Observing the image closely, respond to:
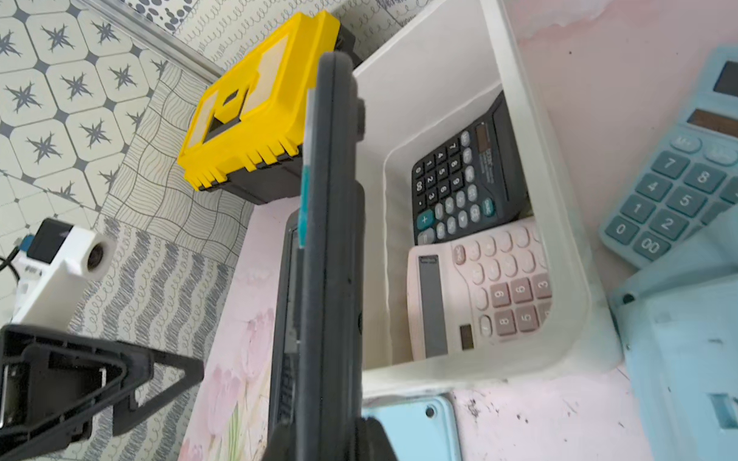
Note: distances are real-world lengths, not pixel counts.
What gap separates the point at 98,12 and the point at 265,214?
1.498ft

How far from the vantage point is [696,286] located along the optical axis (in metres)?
0.24

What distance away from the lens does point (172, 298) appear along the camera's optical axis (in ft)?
2.42

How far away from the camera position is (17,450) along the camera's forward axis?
19.3cm

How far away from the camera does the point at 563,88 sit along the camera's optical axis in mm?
414

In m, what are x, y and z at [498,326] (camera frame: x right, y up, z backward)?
(0.101, -0.070, -0.346)

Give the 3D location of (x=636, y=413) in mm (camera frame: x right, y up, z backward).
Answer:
(171, -109, -293)

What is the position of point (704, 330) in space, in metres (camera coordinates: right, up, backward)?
(0.168, -0.047, -0.231)

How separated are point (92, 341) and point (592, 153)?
39.7 cm

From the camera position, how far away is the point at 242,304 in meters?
0.71

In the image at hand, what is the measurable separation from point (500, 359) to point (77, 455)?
2.393 ft

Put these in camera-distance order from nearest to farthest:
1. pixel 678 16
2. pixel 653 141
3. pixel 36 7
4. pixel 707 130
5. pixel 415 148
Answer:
pixel 707 130 < pixel 653 141 < pixel 678 16 < pixel 415 148 < pixel 36 7

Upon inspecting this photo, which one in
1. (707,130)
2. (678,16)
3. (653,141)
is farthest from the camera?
(678,16)

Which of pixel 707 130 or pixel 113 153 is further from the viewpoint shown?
pixel 113 153

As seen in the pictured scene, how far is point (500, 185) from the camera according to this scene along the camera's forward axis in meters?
0.39

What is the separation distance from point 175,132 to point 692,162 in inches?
30.28

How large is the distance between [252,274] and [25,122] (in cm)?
43.3

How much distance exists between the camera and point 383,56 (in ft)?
1.28

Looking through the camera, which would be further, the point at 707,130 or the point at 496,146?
the point at 496,146

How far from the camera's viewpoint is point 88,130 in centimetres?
65.3

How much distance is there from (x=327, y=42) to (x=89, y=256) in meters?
0.36

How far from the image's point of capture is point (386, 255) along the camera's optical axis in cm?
43.9

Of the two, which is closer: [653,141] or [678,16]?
[653,141]
